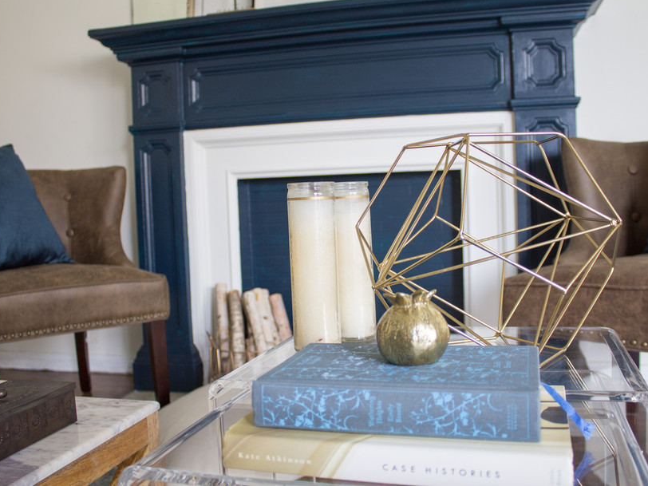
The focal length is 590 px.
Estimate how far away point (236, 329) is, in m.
2.357
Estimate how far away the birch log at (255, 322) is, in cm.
236.5
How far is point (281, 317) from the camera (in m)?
2.438
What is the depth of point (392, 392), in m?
0.553
